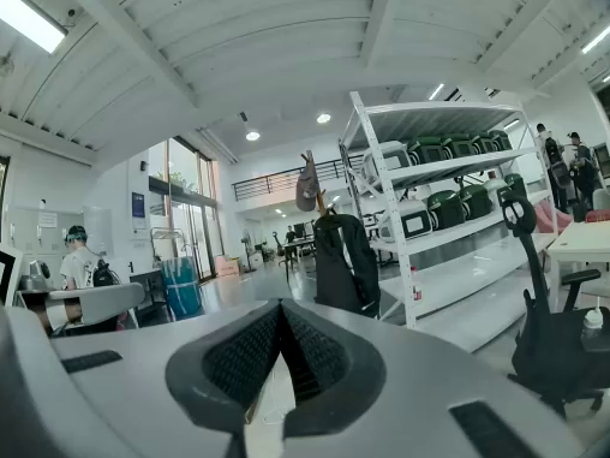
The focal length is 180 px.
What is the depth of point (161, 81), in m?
1.237
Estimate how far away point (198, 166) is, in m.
5.472
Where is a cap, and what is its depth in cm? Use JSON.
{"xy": [308, 186], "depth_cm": 99.6}
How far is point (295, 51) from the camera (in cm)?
144.2
